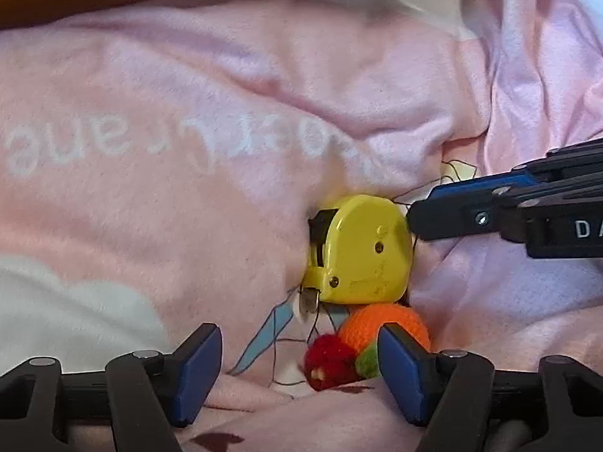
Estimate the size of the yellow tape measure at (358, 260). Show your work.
Real span ≈ 4.5 cm
Opposite edges: (352, 307), (367, 195)
Span in the image = √((367 − 352)² + (307 − 195)²) = 113 px
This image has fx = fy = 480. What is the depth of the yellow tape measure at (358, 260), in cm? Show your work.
Distance = focal length × real span ÷ span in the image = 480 × 4.5 ÷ 113 = 19.1 cm
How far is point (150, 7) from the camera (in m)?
0.167
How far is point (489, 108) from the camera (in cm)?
25.5
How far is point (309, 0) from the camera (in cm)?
22.1
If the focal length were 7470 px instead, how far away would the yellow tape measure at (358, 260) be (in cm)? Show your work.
Distance = focal length × real span ÷ span in the image = 7470 × 4.5 ÷ 113 = 297.5 cm
